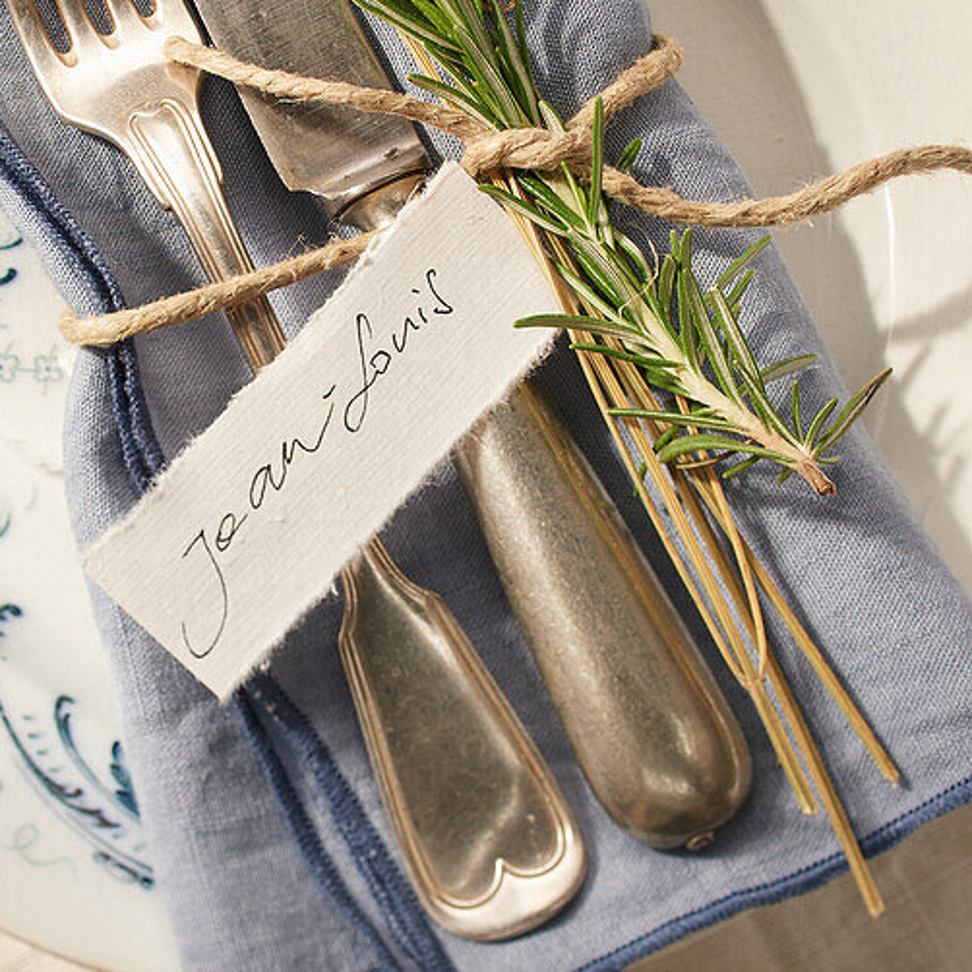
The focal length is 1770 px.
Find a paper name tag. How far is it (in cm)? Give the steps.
Position in the image: (332, 434)
Opposite edges: (157, 637), (510, 225)
Size in the image = sqrt((510 - 157)^2 + (637 - 225)^2) = 543 px
Real size: about 7.5 cm
Depth = focal length * real size / size in the image = 1770 * 7.5 / 543 = 24.4 cm
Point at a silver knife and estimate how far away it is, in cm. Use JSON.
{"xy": [366, 175], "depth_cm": 27.4}
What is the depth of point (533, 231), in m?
0.259
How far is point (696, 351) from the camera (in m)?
0.247
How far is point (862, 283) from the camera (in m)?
0.286
